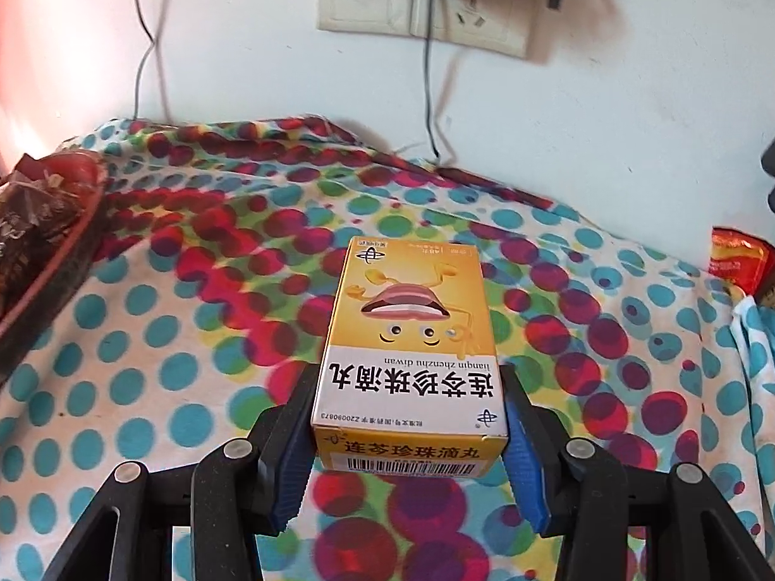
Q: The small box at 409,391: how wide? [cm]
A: Around 5 centimetres
